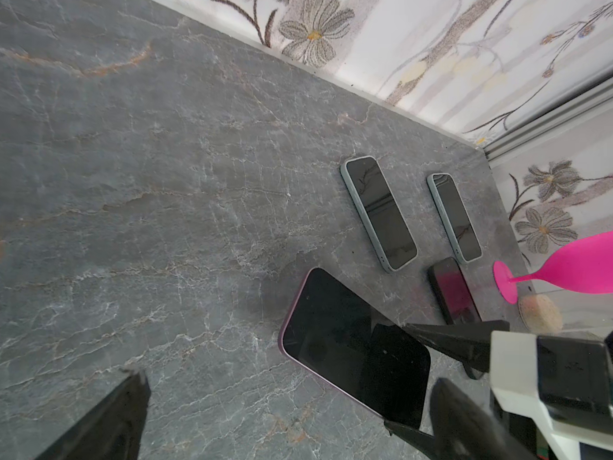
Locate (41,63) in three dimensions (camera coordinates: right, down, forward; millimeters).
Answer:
(-215, -126, 223)

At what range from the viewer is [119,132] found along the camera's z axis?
9.57 inches

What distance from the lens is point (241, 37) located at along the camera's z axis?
399 mm

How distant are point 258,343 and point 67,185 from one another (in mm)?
191

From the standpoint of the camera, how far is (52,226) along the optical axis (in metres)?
0.20

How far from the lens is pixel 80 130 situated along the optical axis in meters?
0.23

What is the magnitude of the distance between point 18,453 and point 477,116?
837 millimetres

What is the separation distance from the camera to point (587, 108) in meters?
0.65

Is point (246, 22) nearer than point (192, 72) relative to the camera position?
No

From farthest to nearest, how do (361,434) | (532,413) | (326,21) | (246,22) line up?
(326,21) > (246,22) > (361,434) > (532,413)

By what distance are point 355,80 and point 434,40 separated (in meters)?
0.13

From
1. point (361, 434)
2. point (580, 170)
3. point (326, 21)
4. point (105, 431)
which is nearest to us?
point (105, 431)

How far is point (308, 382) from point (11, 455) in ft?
0.67

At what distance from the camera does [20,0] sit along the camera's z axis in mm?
228

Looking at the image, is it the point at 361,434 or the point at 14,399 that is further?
the point at 361,434

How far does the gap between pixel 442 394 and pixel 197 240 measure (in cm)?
21.5

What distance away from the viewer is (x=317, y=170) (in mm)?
373

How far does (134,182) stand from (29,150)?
70 mm

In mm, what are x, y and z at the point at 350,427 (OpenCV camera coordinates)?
(40, 173, 287)

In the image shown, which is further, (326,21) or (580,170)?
(580,170)

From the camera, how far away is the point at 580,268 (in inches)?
18.44

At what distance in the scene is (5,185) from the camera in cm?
18.8

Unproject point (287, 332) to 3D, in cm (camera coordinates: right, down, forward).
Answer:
(-1.4, 6.8, 21.4)
